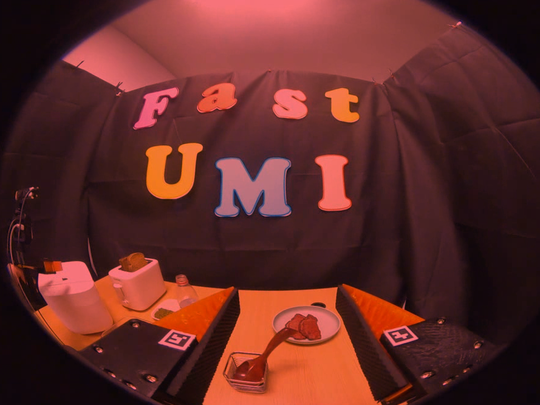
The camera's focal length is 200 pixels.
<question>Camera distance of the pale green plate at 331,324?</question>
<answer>approx. 43.4 centimetres</answer>
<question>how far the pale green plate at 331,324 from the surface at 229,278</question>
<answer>approx. 57.9 centimetres</answer>
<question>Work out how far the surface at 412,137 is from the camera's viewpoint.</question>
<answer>approx. 74.3 centimetres</answer>
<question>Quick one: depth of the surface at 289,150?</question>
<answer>approx. 91.3 centimetres</answer>
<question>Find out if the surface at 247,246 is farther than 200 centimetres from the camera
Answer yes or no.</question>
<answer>no</answer>
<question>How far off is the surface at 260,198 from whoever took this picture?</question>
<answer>approx. 90.5 centimetres</answer>
